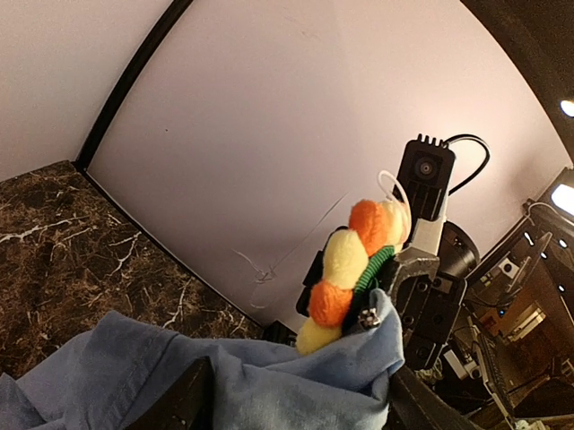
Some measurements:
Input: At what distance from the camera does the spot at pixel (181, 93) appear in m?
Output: 0.68 m
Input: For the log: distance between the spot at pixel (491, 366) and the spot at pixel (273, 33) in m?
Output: 0.92 m
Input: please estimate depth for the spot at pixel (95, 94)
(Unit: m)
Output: 0.61 m
